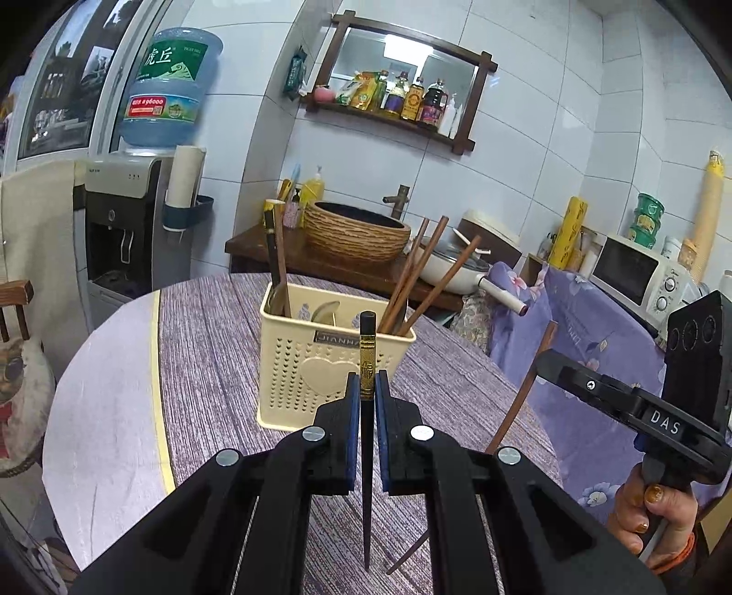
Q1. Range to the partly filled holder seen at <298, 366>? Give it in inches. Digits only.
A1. 10

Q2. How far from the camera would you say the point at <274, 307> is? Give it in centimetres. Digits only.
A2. 25

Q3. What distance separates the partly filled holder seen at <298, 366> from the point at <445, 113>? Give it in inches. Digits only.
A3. 45

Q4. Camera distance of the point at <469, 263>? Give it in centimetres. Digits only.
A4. 83

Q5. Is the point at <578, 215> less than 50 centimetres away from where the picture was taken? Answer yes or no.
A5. no

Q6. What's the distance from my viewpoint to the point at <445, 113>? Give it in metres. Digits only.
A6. 0.92

